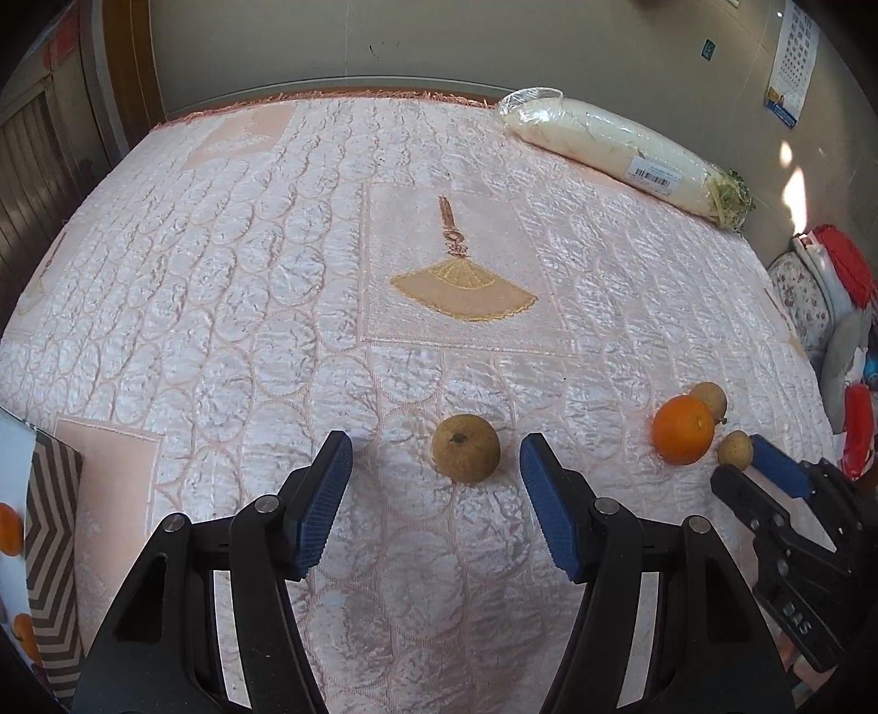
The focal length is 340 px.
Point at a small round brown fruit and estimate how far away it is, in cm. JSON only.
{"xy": [465, 447], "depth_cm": 11.0}
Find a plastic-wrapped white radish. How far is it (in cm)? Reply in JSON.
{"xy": [590, 135], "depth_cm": 23.8}
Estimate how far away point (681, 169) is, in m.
0.232
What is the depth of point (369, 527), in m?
0.111
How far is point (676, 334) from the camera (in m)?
0.181
